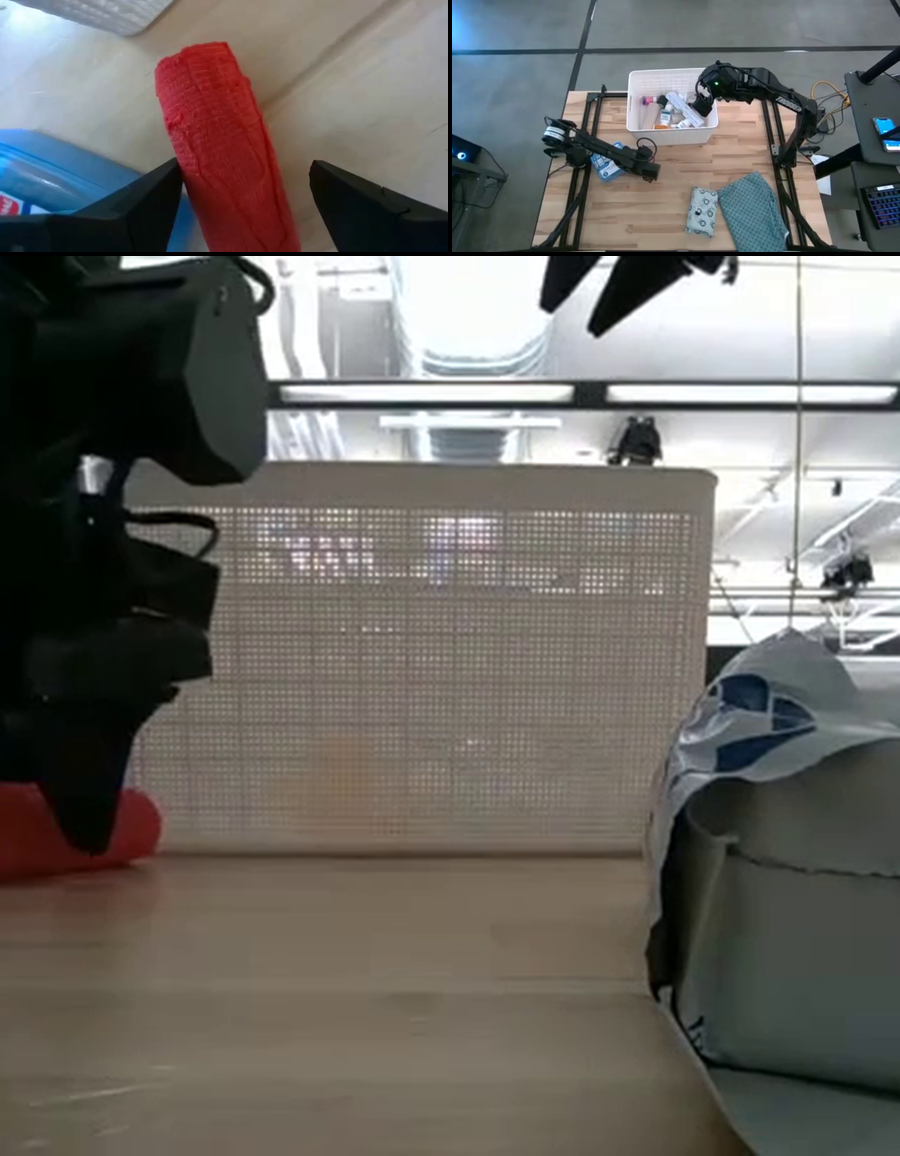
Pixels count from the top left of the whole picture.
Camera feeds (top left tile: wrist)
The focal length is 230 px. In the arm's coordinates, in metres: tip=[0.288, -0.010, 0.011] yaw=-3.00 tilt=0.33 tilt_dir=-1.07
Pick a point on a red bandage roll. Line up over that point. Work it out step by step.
Red bandage roll: at (218, 140)
Going straight down, the gripper lands at: (246, 167)
Error right in the image ≈ -0.010 m
Error up in the image ≈ 0.015 m
Image right, in the arm's axes = (cos(yaw), sin(yaw)) = (cos(-3.00), sin(-3.00)) = (-0.990, -0.141)
Image up, in the arm's axes = (-sin(yaw), cos(yaw)) = (0.141, -0.990)
Move = error right × image right + error up × image up = -0.010 × (-0.990, -0.141) + 0.015 × (0.141, -0.990) = (0.012, -0.013) m
Goal = tip + move = (0.288, -0.010) + (0.012, -0.013) = (0.300, -0.023) m
Distance to move = √(0.012² + (-0.013)²) = 0.018 m
Lined up already (within 0.02 m)? 0.018 < 0.02, so yes
